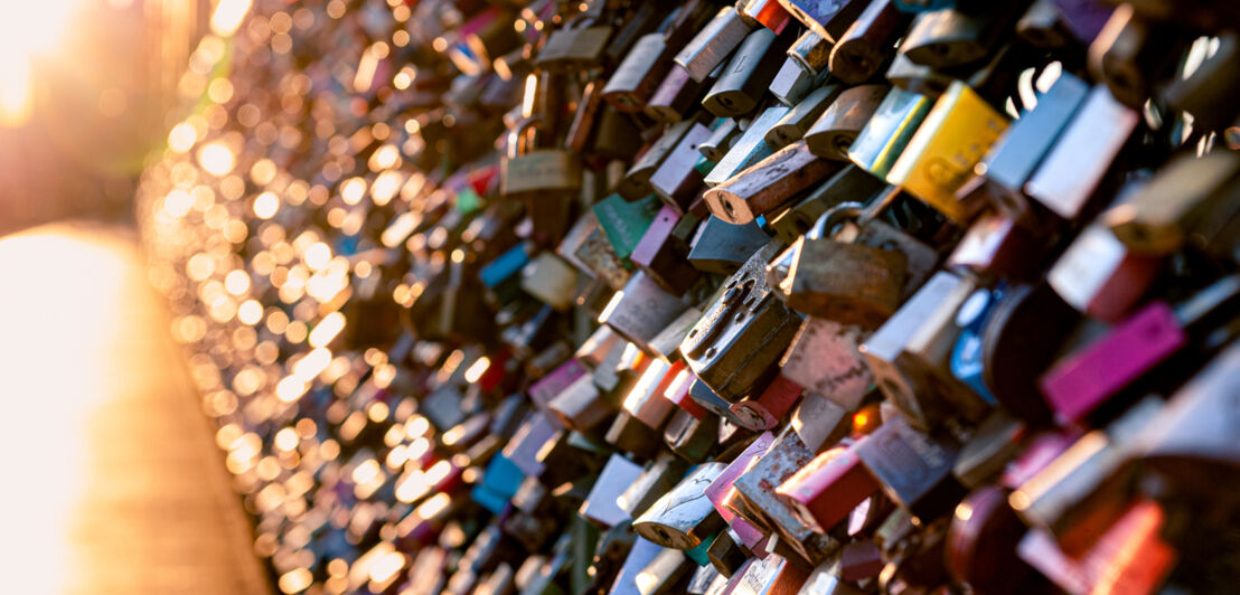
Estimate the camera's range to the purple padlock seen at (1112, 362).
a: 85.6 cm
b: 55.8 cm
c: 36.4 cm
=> c: 36.4 cm
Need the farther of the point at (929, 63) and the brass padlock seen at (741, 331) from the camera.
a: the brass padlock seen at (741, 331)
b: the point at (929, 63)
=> a: the brass padlock seen at (741, 331)
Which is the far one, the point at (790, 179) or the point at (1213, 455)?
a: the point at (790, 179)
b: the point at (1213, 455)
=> a: the point at (790, 179)
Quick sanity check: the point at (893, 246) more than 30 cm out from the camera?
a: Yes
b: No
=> a: Yes
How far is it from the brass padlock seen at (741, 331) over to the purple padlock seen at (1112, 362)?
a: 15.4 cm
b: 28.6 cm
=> a: 15.4 cm
